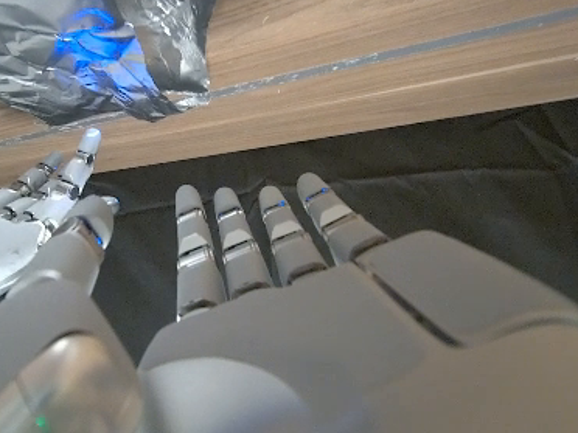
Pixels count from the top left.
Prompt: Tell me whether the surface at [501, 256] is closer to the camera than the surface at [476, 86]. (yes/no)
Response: no

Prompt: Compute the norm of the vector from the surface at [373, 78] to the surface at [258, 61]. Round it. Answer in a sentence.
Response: They're about 5 in apart.

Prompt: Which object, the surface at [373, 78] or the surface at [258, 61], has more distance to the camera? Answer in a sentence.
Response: The farther one is the surface at [373, 78].

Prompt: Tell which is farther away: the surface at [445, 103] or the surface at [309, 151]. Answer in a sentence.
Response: It would be the surface at [309, 151].

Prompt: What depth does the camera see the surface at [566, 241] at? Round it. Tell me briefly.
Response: About 22 in.

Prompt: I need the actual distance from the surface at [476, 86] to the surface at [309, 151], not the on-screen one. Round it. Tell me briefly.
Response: About 9 in apart.

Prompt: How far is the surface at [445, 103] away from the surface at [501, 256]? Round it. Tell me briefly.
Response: Best guess: 9 in.

